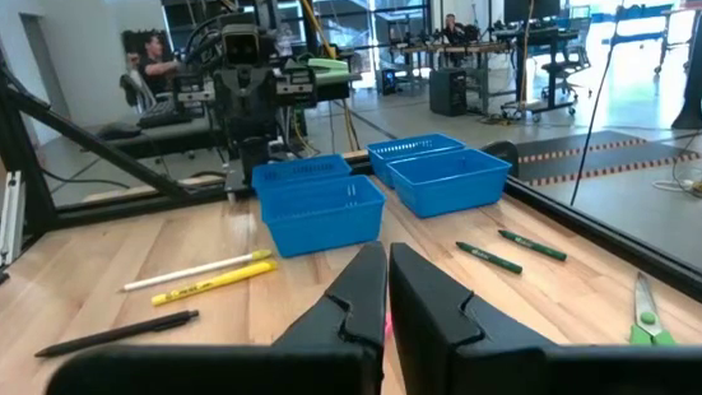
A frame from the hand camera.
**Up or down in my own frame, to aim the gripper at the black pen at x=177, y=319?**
down

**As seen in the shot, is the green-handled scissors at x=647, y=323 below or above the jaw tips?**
below

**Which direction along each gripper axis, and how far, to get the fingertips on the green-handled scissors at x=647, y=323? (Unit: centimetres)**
right by 23, down by 16, forward by 18

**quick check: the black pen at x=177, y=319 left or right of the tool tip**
left

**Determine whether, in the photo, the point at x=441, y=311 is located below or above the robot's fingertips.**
below

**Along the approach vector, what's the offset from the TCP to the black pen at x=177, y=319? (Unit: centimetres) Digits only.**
24

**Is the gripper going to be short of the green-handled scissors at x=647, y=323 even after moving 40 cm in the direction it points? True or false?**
false

